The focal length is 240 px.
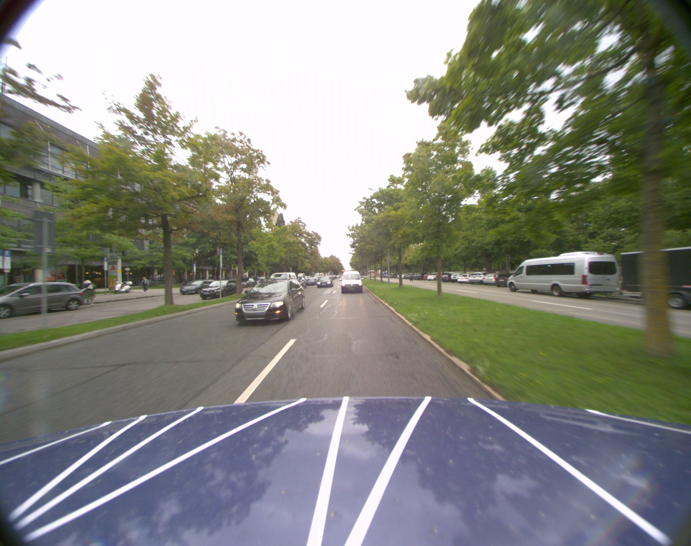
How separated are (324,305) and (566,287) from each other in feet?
49.0

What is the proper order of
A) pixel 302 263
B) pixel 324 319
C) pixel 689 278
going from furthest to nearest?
pixel 302 263, pixel 689 278, pixel 324 319

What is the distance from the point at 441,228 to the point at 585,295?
12.0 metres

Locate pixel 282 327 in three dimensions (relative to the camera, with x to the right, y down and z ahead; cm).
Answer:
(-211, 169, 797)

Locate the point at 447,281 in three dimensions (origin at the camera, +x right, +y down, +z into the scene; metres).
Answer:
(17.53, 0.92, 42.38)

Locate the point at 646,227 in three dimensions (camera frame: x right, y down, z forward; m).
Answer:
(4.06, -0.66, 3.29)

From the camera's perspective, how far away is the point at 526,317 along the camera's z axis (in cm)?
787

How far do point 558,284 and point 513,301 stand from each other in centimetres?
463

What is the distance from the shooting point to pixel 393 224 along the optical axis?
12126mm

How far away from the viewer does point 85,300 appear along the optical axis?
14893 millimetres

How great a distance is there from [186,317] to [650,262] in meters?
13.6

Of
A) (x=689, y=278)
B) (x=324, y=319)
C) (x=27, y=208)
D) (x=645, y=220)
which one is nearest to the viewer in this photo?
(x=645, y=220)

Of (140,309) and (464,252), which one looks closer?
(140,309)

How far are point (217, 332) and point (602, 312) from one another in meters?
14.7

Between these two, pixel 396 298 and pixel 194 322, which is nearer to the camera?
pixel 194 322

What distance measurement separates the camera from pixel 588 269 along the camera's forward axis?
45.2ft

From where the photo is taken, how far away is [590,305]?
477 inches

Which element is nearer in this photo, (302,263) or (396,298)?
(396,298)

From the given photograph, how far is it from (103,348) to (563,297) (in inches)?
869

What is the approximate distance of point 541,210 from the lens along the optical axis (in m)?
5.78

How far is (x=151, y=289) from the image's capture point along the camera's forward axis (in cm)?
3004

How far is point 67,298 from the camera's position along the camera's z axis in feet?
43.6

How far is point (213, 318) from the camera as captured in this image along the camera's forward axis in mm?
10371
